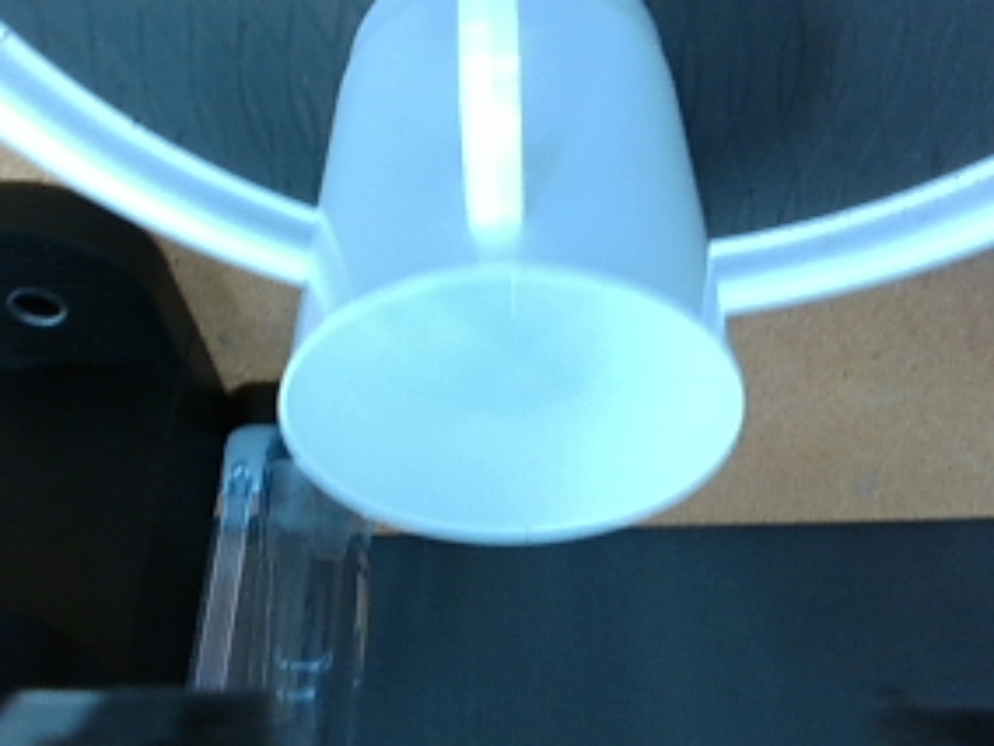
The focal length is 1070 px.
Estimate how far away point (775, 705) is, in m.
0.71
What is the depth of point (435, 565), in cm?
78.4
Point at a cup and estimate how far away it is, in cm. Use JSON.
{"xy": [512, 373], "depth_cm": 21.3}
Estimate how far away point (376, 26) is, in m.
0.20
